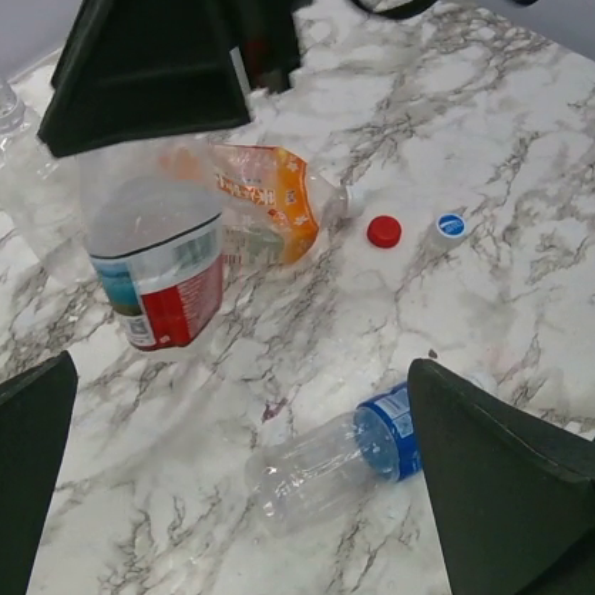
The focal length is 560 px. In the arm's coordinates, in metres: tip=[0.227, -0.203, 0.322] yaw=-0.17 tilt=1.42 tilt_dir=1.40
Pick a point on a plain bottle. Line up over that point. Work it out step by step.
Plain bottle: pixel (32, 185)
Going straight down, the gripper lands at: (260, 541)
Error right in the picture: about -0.161 m
Error up in the picture: about 0.214 m
Picture right, in the arm's axes = (cos(yaw), sin(yaw)) = (cos(-0.17), sin(-0.17)) = (0.986, -0.169)
Picture up, in the arm's axes = (-sin(yaw), cos(yaw)) = (0.169, 0.986)
Move = error right * picture right + error up * picture up = -0.161 * (0.986, -0.169) + 0.214 * (0.169, 0.986) = (-0.123, 0.238) m
Target = tip + move = (0.227, -0.203) + (-0.123, 0.238) = (0.104, 0.035) m
Distance to move = sqrt((-0.123)^2 + 0.238^2) = 0.268 m
Already lined up (within 0.02 m)? 0.268 >= 0.02, so no
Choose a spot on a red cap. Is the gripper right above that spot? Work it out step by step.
Red cap: pixel (383, 232)
Going straight down, the gripper lands at: (260, 541)
Error right in the picture: about 0.119 m
Error up in the picture: about 0.273 m
Picture right, in the arm's axes = (cos(yaw), sin(yaw)) = (cos(-0.17), sin(-0.17)) = (0.986, -0.169)
Picture up, in the arm's axes = (-sin(yaw), cos(yaw)) = (0.169, 0.986)
Move = error right * picture right + error up * picture up = 0.119 * (0.986, -0.169) + 0.273 * (0.169, 0.986) = (0.163, 0.249) m
Target = tip + move = (0.227, -0.203) + (0.163, 0.249) = (0.390, 0.046) m
Distance to move = sqrt(0.163^2 + 0.249^2) = 0.298 m
Lined up (within 0.02 m)? 0.298 >= 0.02, so no
